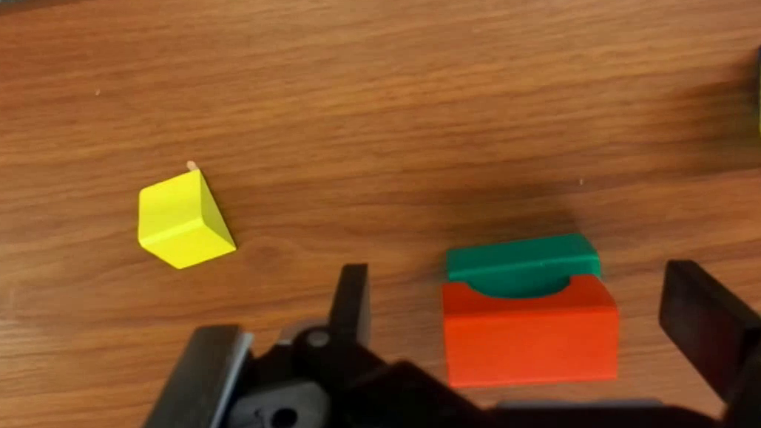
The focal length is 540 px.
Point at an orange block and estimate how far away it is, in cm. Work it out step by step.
Location: (540, 340)
Edge pixels: (444, 335), (618, 325)
Apparent span = √((618 - 444)² + (335 - 325)²) = 174 px
Physical span ≈ 6.2 cm
Distance from the camera = focal length · physical span / apparent span = 540 · 6.2 / 174 = 19.2 cm
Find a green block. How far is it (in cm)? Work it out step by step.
Location: (517, 270)
Edge pixels: (447, 279), (598, 259)
Apparent span = √((598 - 447)² + (279 - 259)²) = 152 px
Physical span ≈ 6.0 cm
Distance from the camera = focal length · physical span / apparent span = 540 · 6.0 / 152 = 21.3 cm
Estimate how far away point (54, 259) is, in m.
0.25
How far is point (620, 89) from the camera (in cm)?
22.3
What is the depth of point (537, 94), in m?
0.23
